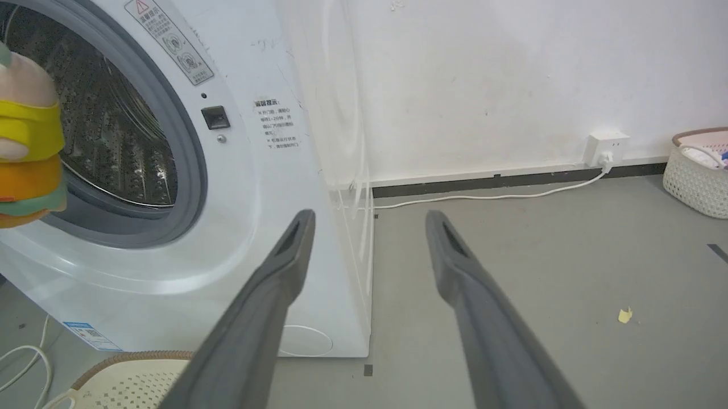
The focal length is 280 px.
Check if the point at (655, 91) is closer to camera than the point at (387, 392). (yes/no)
No
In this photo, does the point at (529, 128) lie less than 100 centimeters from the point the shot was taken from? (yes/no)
Yes
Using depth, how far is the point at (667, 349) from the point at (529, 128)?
About 58.5 centimeters
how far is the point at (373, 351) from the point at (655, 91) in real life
About 99.9 centimeters
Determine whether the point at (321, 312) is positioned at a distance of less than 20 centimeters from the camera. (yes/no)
No
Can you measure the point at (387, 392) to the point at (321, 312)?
About 21.1 centimeters
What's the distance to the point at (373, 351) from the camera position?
About 56.6 centimeters
